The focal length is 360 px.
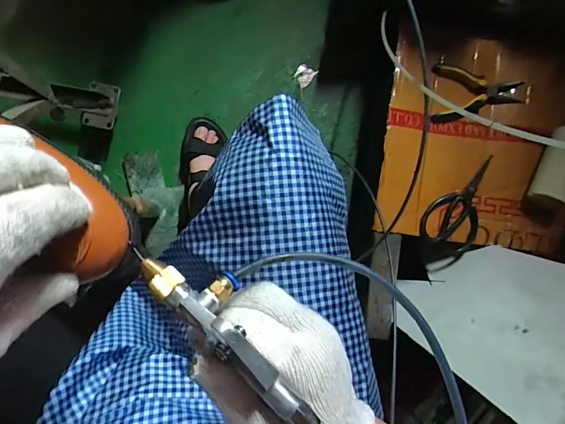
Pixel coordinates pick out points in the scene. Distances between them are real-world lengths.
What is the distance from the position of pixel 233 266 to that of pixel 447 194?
54.3 cm

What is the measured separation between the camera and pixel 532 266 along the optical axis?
60.0 centimetres

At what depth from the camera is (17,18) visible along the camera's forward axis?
86.5 centimetres

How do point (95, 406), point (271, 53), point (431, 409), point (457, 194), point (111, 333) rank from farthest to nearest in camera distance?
point (271, 53) → point (457, 194) → point (431, 409) → point (111, 333) → point (95, 406)

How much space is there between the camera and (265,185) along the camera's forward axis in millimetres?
367

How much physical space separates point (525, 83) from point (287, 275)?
71.2cm

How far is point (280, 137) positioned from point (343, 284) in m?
0.168

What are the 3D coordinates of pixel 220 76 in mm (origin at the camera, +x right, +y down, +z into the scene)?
(-147, -322, 867)

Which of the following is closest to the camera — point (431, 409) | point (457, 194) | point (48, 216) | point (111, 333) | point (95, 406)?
point (48, 216)

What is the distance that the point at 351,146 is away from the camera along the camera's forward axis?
91.7cm

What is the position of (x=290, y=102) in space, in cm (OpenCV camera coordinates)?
(0.9, -11.7, 39.0)

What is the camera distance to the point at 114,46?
89.4cm

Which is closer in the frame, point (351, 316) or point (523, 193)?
point (351, 316)

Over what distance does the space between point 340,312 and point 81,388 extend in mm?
300

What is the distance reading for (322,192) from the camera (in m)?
0.395

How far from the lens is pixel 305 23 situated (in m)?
0.932

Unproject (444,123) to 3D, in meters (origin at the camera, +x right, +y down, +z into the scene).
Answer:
(0.335, -0.182, 0.754)

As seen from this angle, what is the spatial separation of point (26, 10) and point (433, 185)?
1.020 meters

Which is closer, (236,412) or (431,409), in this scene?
(236,412)

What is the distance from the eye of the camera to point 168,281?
0.639 feet

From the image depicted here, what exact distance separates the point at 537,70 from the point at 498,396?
639 mm

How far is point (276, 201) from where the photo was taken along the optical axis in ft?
1.198

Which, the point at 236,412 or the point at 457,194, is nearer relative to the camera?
the point at 236,412
